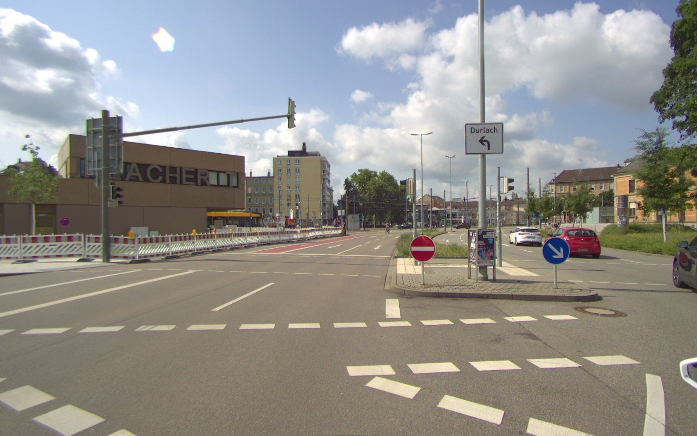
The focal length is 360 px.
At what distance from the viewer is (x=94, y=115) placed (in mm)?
15678

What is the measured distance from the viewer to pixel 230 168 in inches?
1276

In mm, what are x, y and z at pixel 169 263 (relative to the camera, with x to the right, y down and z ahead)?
(-6332, 1438, 12450)

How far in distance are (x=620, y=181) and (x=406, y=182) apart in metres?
76.9

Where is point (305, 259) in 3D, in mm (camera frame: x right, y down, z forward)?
(-1831, 1501, 14157)

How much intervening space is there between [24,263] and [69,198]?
13.6m

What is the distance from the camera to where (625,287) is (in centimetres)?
852

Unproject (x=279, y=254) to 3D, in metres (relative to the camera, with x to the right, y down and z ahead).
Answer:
(-3.32, 1.53, 16.62)

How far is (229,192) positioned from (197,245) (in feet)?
43.3

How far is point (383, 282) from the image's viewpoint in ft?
29.6

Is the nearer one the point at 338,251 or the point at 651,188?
the point at 338,251

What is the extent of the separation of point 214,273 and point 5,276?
19.5 ft

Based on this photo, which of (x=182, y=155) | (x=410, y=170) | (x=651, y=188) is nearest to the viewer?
(x=410, y=170)

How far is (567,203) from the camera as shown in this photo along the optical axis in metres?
32.1

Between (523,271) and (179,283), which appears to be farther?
(523,271)

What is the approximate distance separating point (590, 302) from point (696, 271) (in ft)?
7.79

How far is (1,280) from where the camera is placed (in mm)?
9116

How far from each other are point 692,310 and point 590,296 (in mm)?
1535

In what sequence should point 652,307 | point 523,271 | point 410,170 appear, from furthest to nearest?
point 410,170 → point 523,271 → point 652,307

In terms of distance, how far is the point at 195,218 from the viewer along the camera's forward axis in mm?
30271

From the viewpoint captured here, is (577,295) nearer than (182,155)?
Yes

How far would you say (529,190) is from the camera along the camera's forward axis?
53506mm

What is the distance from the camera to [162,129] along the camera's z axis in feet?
48.5
